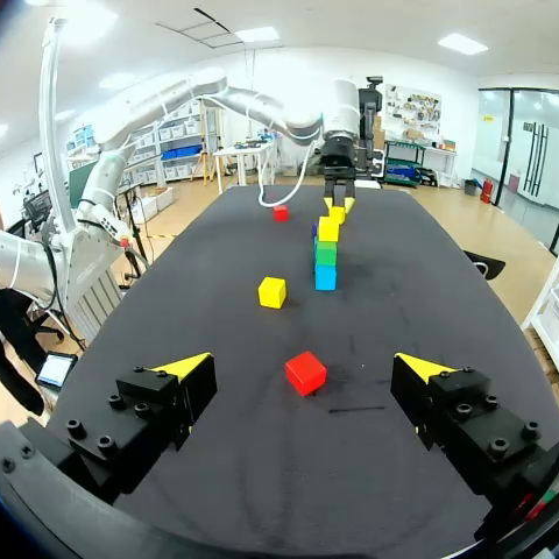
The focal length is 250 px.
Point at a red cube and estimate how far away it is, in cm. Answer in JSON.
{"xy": [306, 372], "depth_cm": 22.7}
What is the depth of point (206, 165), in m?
3.88
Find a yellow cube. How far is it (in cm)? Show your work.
Position in the image: (273, 290)
Edge pixels: (272, 277), (272, 308)
Apparent size = 308 - 277 = 31 px
Physical size: about 4.3 cm
Depth = focal length * physical size / apparent size = 250 * 4.3 / 31 = 34.7 cm
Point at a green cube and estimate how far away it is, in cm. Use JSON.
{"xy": [326, 249], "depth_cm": 36.8}
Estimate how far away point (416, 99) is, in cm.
351.5
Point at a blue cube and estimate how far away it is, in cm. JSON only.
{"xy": [324, 273], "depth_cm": 37.1}
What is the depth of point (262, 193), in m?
0.74
